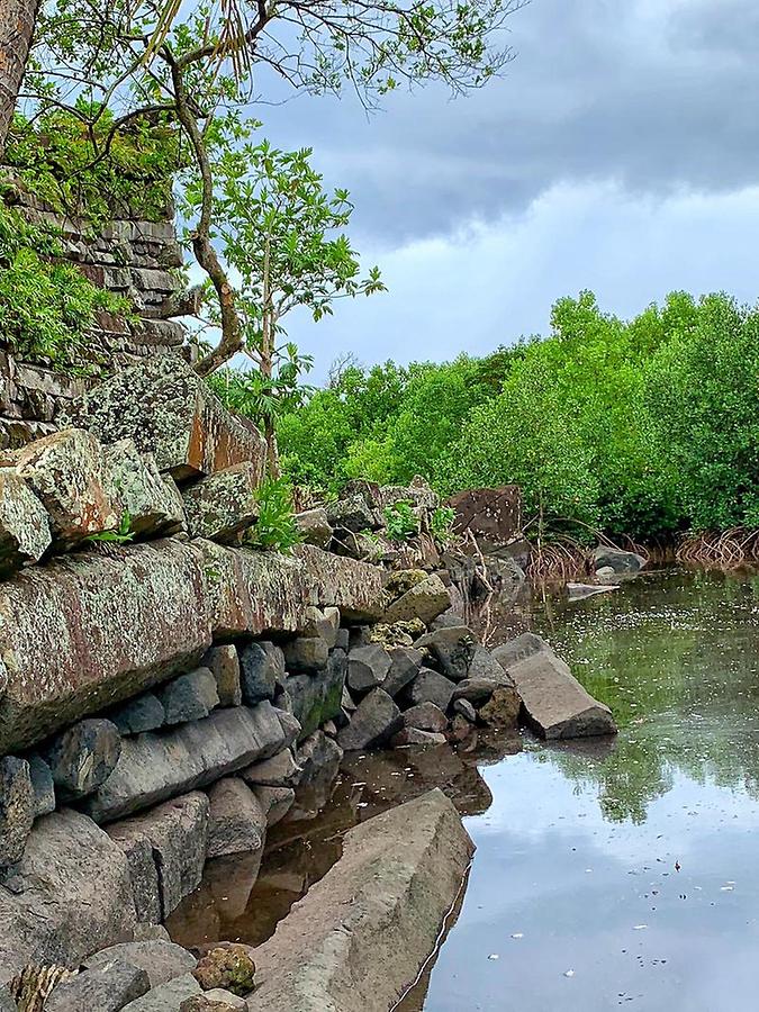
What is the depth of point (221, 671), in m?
6.746
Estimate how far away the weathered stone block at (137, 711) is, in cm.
573.8
